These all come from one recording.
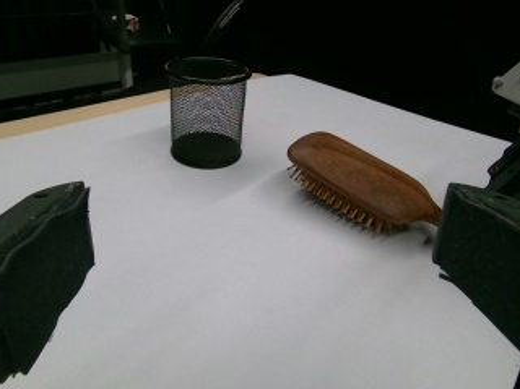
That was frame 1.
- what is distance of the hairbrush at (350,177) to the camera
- Roughly 32.3 centimeters from the viewpoint.
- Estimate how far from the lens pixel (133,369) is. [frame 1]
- I'd say 19.5 centimeters.
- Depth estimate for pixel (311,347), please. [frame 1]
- It's 22.1 centimeters away.
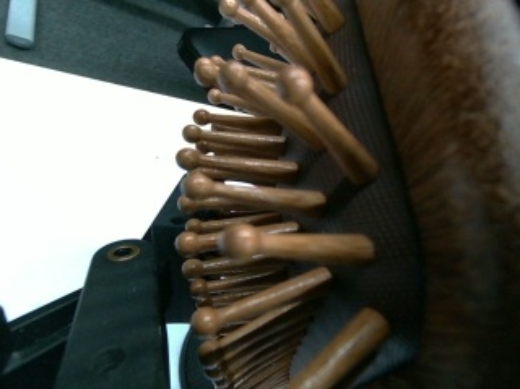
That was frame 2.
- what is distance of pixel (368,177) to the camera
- Estimated at 6.0 centimeters.
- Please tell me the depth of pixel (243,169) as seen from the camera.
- Roughly 8.2 centimeters from the viewpoint.
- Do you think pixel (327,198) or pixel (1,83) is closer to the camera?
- It's pixel (327,198).
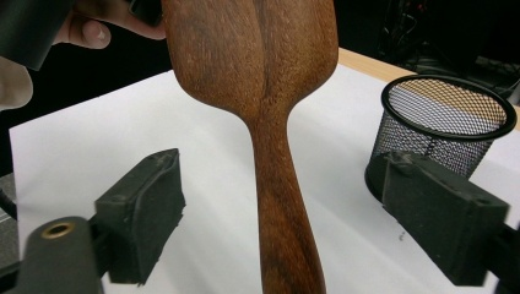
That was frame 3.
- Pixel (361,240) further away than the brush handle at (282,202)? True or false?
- true
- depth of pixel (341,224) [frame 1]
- 33.0 centimeters.
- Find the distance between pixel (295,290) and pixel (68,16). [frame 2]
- That's roughly 159.3 centimeters.
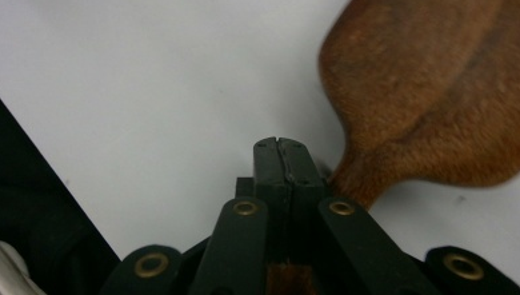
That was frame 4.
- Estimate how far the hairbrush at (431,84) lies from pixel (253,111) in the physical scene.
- roughly 7.4 centimeters
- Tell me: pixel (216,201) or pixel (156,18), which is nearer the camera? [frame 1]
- Pixel (216,201) is in front.
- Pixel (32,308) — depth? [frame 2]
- Somewhere near 18.4 centimeters.
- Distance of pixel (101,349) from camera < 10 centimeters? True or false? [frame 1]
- false
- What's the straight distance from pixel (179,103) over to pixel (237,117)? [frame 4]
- 2.8 centimeters
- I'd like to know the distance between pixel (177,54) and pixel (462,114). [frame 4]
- Around 11.9 centimeters, point to point.
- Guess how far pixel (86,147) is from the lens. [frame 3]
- 35.0 centimeters from the camera.
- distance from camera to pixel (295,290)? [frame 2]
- 6.7 centimeters.
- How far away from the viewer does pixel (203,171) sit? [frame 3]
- It's roughly 30.3 centimeters from the lens.
